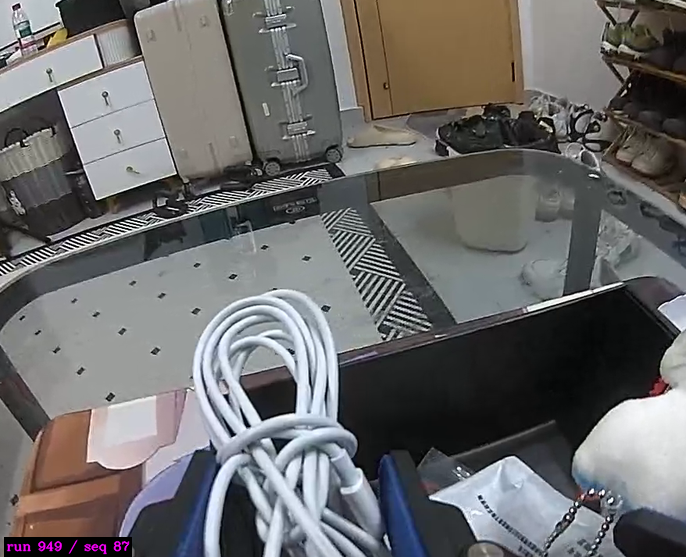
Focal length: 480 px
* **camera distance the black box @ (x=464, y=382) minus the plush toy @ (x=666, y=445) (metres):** 0.086
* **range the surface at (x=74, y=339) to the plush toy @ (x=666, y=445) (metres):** 0.427
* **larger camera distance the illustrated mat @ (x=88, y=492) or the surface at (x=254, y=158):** surface at (x=254, y=158)
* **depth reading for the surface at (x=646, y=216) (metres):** 0.407
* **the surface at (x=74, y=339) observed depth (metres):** 0.377
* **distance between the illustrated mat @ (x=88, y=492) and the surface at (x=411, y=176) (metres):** 0.442
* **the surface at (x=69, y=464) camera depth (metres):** 0.218
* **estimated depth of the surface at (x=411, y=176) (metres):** 0.525
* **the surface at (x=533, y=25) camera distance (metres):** 2.106
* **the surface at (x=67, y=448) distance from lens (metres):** 0.229
